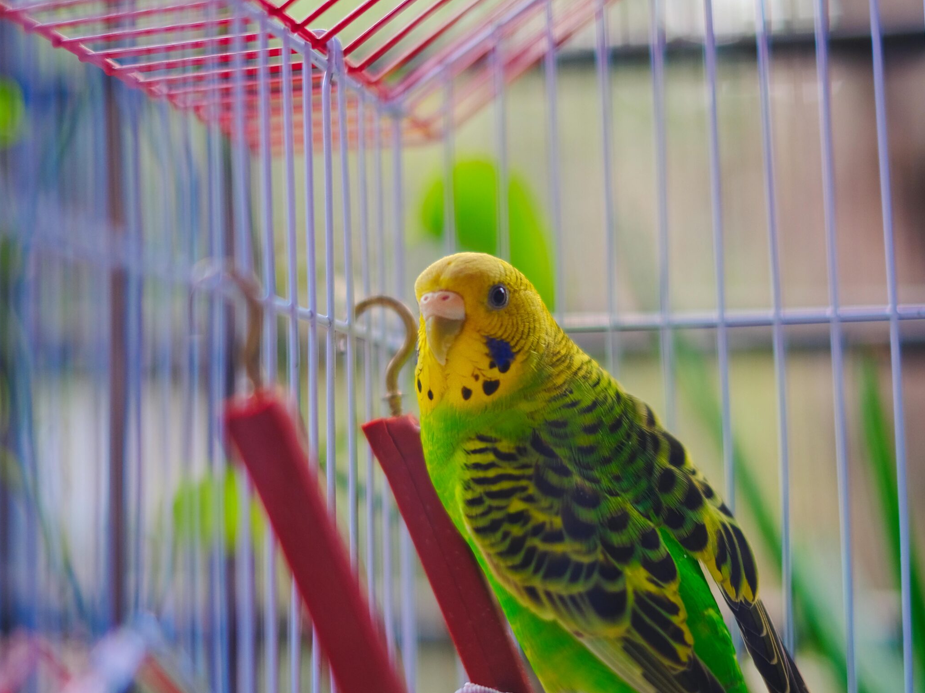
the metal hook @ (251,315) camera depth: 6.5 in
depth at pixel (298,497): 6.9 in
pixel (343,635) camera range: 7.0 in
lens-to-pixel (336,595) distance: 7.0 in
real distance the metal hook @ (251,315) to pixel (336,595): 2.0 in
lens-to-pixel (294,515) distance: 6.9 in
3D dist pixel (343,635) to pixel (294,515): 0.9 in
